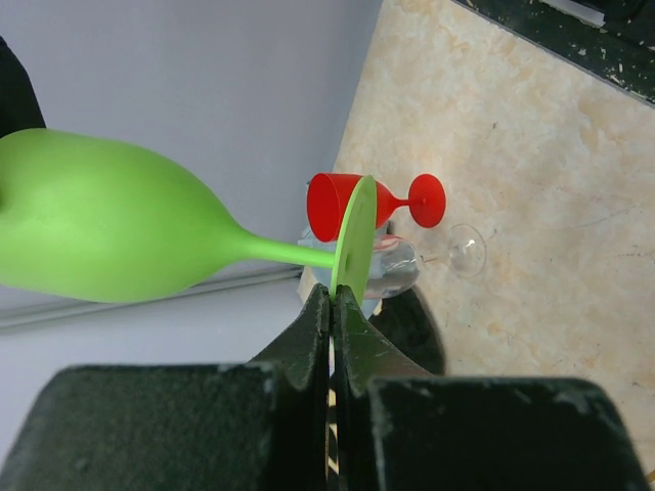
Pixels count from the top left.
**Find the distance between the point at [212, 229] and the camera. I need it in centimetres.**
~15.0 centimetres

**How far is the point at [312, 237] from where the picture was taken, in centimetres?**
~76.3 centimetres

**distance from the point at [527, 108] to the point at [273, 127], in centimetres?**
~44.4 centimetres

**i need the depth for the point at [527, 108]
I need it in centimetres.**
~41.0 centimetres

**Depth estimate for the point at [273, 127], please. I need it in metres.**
~0.722 metres

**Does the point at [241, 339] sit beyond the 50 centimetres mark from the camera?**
yep

